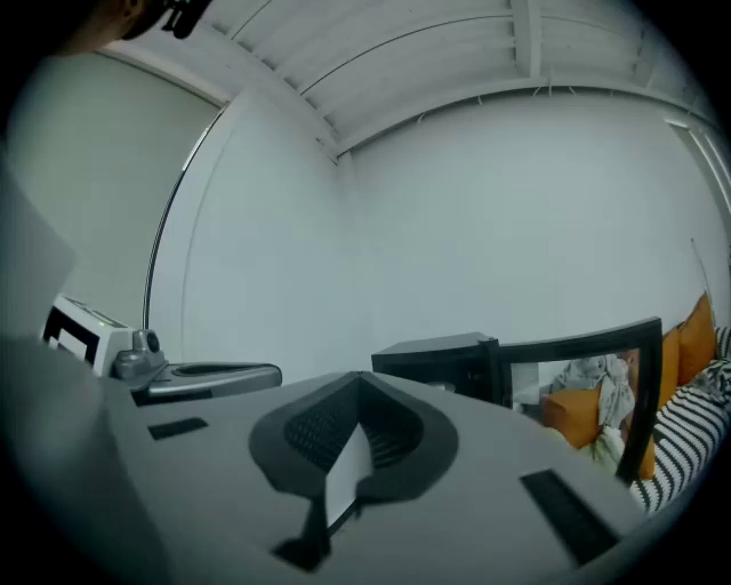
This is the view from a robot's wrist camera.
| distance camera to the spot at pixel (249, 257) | 58.9 cm |
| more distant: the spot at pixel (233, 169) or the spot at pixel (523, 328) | The spot at pixel (523, 328) |
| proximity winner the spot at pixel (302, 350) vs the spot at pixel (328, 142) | The spot at pixel (302, 350) |
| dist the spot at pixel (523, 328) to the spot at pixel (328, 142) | 189.3 cm |
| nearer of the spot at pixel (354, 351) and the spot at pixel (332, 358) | The spot at pixel (332, 358) |
